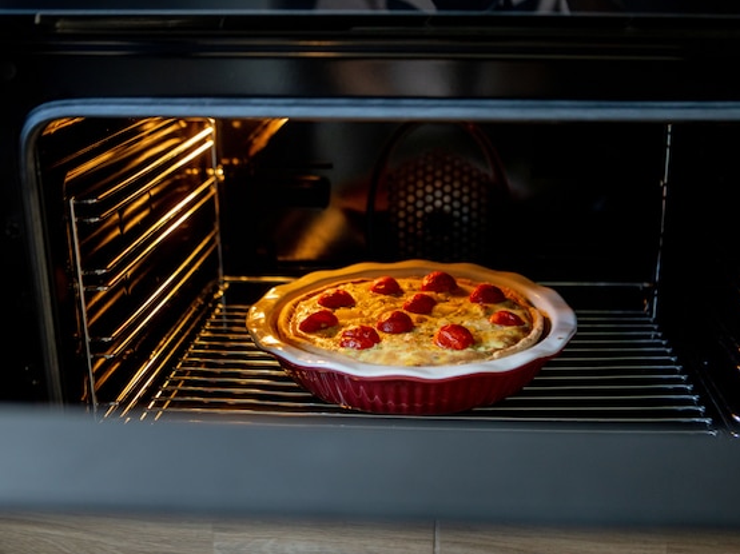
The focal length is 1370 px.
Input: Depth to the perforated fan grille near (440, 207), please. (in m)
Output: 1.283 m.
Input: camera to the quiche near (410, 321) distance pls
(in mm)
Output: 1202 mm.
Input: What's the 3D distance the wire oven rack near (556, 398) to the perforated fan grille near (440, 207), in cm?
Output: 24.1 cm.
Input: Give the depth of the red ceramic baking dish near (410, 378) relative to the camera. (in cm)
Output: 109.7 cm.
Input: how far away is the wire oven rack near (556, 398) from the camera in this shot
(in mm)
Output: 1136 mm.
